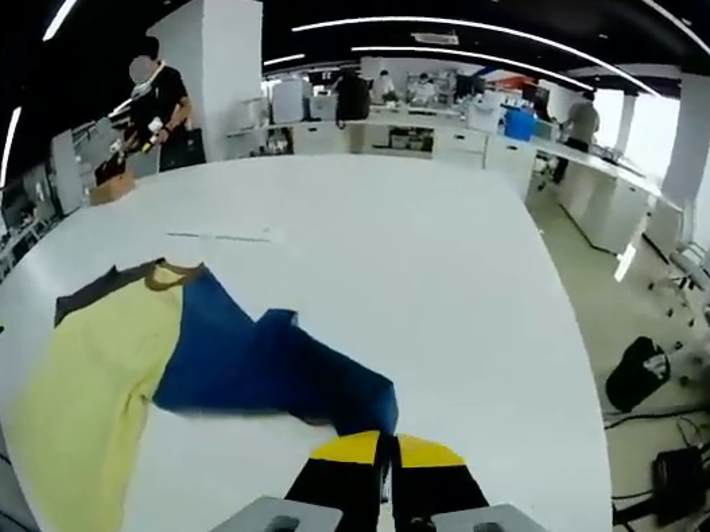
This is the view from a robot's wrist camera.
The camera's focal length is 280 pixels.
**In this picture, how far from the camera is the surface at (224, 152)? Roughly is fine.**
260 centimetres.

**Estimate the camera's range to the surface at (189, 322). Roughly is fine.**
30 centimetres.

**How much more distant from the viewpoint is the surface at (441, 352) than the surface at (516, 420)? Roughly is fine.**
7 centimetres.

